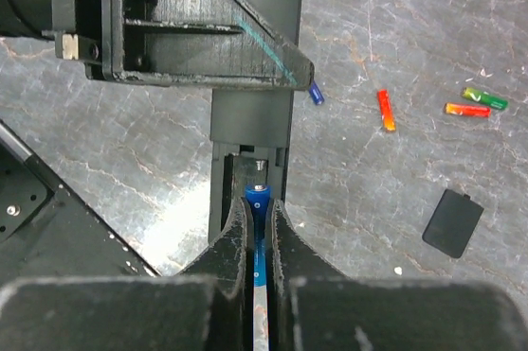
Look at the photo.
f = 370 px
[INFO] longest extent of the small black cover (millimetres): 60
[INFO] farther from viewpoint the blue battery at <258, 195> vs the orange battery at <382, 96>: orange battery
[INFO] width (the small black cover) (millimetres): 39
